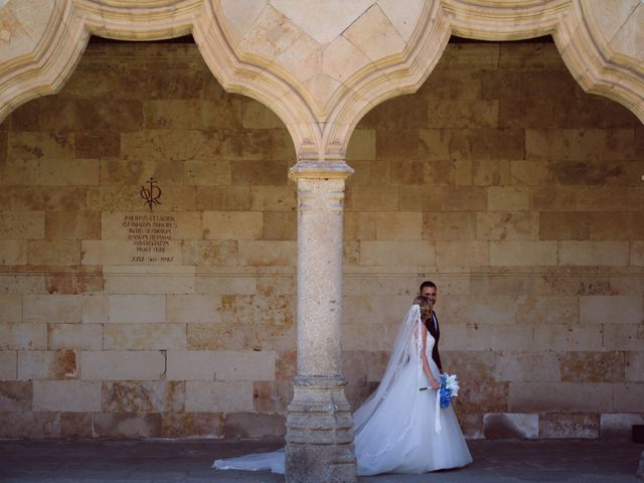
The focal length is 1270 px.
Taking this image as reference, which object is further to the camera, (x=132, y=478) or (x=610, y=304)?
(x=610, y=304)

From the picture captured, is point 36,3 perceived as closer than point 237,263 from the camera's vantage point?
Yes

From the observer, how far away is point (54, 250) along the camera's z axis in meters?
12.0

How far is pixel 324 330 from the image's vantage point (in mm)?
9469

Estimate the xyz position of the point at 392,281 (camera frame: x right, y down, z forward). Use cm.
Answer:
(67, 38, 1203)

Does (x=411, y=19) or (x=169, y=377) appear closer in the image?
(x=411, y=19)

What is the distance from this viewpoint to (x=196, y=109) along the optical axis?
1207cm

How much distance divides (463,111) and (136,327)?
12.2ft

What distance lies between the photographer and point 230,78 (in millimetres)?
9648

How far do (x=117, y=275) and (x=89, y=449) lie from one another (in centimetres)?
167

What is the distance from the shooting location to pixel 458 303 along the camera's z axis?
12039mm

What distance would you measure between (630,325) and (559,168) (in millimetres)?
1632

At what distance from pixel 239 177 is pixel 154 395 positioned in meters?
2.21

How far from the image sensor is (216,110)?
1207cm

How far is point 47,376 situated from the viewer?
11.9m

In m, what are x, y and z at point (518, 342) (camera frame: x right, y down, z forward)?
(1.86, 0.96, 12.02)

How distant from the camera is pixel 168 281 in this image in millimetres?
12016

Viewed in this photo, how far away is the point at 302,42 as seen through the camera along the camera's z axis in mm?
9469

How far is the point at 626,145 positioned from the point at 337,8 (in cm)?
395

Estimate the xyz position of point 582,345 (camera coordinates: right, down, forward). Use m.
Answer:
(2.46, 0.99, 12.03)

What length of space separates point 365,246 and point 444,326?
1.06 meters
